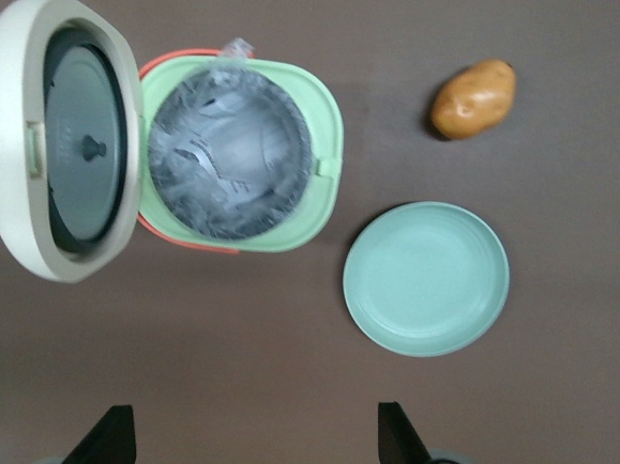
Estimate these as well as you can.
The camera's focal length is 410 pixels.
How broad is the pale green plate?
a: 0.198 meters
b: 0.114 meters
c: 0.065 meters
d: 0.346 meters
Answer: a: 0.198 meters
